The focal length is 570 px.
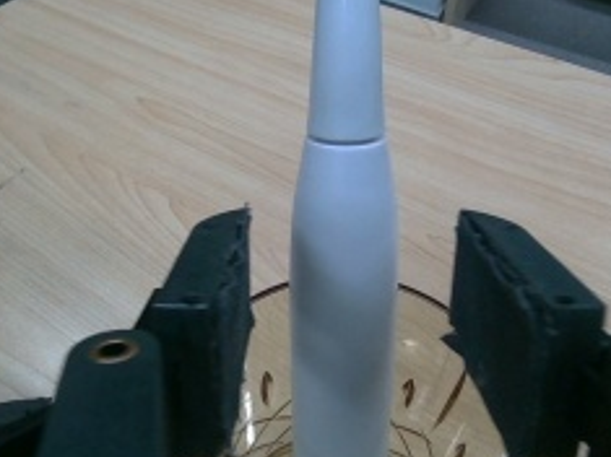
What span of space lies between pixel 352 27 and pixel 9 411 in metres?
0.175

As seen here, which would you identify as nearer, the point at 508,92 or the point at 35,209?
the point at 35,209

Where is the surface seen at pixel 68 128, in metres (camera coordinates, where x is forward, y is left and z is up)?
(0.328, 0.138, 0.059)

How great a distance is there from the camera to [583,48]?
1.443m

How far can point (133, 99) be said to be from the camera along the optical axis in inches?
13.56

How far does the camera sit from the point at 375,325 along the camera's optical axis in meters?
0.105

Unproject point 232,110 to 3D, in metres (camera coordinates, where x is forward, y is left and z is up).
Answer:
(0.339, 0.044, 0.071)

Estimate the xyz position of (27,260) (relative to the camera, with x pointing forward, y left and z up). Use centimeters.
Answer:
(27.0, 13.3, -1.5)

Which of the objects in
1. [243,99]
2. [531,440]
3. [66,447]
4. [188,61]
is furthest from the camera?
[188,61]

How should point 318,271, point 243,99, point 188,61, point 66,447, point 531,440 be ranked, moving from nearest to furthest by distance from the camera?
point 66,447 → point 531,440 → point 318,271 → point 243,99 → point 188,61

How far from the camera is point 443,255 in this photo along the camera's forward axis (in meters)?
0.271

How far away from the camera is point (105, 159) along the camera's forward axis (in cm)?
31.2

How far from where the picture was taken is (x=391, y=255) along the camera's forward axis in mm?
101

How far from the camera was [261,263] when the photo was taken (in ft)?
0.881

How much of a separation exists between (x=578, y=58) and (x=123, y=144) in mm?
1402

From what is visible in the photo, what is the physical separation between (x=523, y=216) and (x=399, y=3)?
4.226 feet

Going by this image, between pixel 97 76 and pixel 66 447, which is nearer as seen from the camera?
pixel 66 447

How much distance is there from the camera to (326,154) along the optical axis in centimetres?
9.3

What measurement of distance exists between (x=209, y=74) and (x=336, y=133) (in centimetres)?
29.1

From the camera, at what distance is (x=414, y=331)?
145 millimetres

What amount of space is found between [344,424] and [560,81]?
1.050 feet

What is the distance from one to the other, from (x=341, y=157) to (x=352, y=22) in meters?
0.021

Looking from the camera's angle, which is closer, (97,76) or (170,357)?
(170,357)
